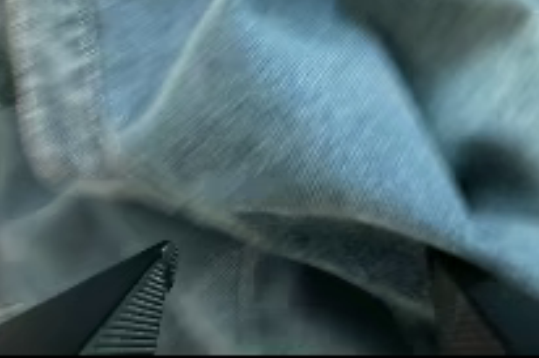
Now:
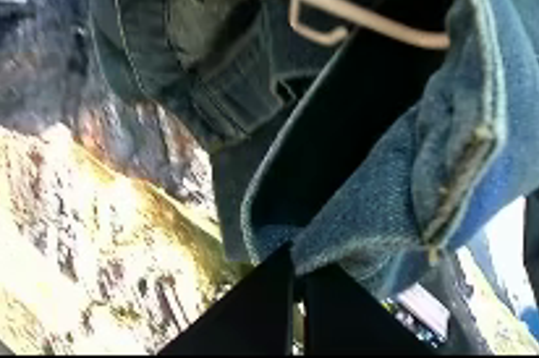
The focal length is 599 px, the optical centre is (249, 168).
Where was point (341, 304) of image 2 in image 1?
on the gripper
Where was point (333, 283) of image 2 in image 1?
on the gripper
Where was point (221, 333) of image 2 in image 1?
on the gripper
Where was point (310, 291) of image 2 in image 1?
on the gripper
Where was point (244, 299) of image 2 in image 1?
on the gripper
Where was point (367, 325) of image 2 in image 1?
on the gripper
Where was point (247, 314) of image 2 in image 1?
on the gripper
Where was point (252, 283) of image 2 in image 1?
on the gripper
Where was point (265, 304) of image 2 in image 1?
on the gripper
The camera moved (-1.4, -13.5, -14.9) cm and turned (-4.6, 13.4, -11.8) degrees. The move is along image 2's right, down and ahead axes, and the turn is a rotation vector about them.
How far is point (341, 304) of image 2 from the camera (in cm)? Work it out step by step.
Same point in image 1: it moves with the camera, so can't triangulate
Depth by eye ≈ 12.3 cm
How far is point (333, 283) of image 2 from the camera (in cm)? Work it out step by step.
Same point in image 1: it moves with the camera, so can't triangulate
Depth by eye ≈ 13.4 cm
